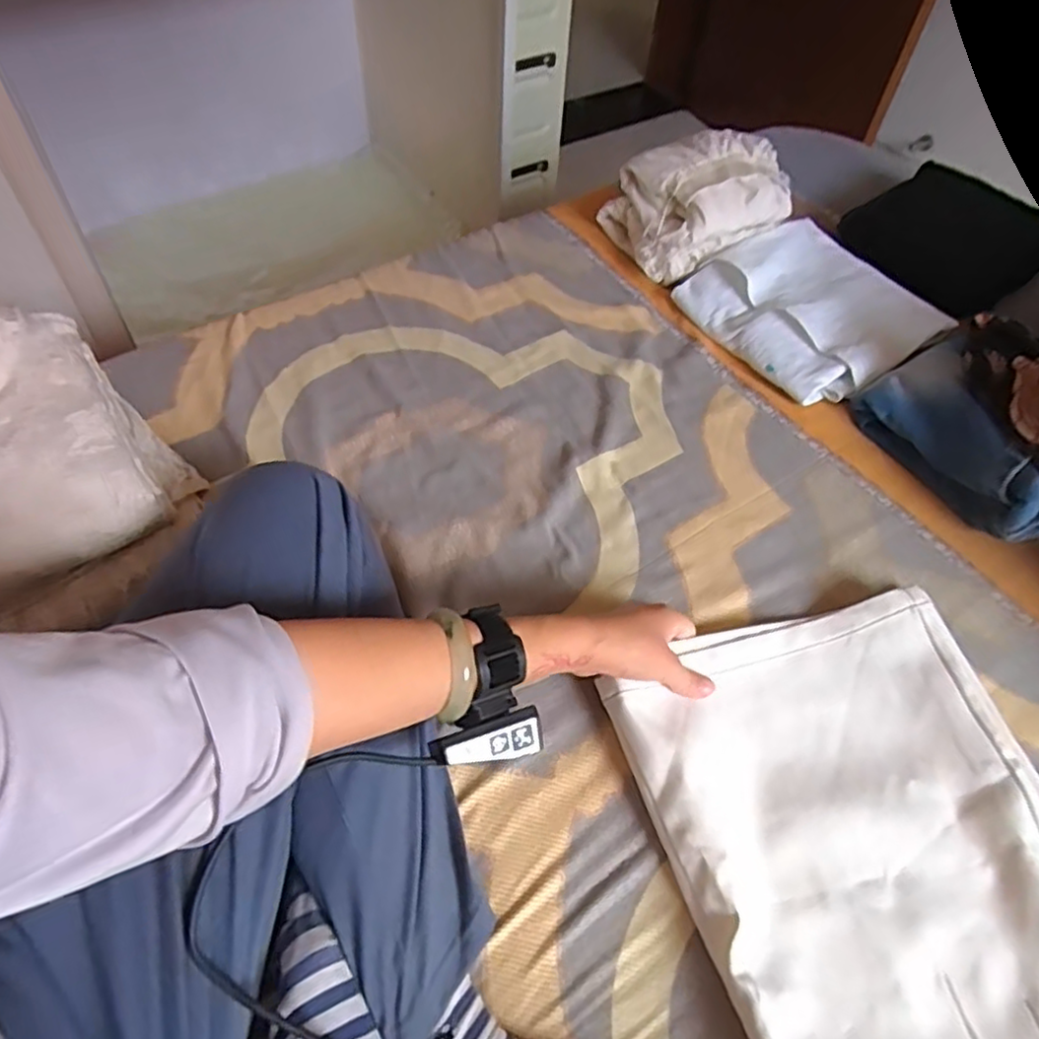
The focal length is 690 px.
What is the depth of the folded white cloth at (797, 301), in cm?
81.7
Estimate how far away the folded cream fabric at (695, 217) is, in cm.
86.9
